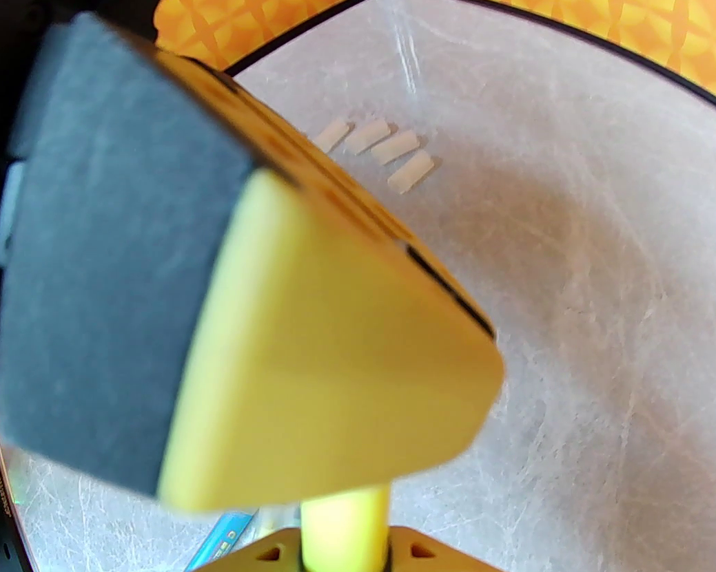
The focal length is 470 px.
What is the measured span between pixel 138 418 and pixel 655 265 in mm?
303

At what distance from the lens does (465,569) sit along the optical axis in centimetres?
6.6

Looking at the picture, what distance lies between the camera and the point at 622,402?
216mm

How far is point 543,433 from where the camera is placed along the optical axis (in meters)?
0.221

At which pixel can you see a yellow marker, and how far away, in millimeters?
(343, 519), 61 millimeters

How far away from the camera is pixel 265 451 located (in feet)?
0.125

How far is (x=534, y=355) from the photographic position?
0.803 ft

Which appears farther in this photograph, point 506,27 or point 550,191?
point 506,27

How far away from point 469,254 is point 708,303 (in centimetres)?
16.8

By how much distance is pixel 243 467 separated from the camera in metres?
0.037

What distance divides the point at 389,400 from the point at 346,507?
0.088 feet

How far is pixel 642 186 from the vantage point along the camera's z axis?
0.285 meters

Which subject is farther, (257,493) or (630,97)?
(630,97)

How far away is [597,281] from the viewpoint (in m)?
0.257

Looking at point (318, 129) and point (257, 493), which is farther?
point (318, 129)

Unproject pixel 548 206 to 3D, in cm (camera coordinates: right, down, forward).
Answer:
(13.1, -5.5, 29.4)

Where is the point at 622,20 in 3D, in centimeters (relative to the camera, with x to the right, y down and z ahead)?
(28.6, -28.5, 36.1)

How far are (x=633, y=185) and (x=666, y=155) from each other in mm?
57
